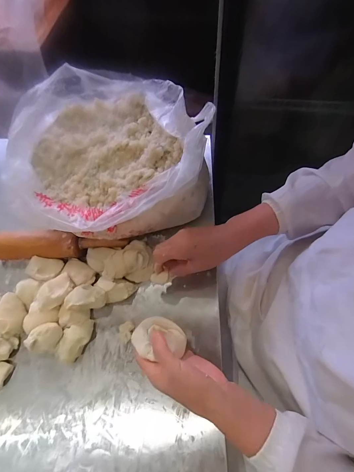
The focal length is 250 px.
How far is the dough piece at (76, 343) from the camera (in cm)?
41.9
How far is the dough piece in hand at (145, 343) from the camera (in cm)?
37.2
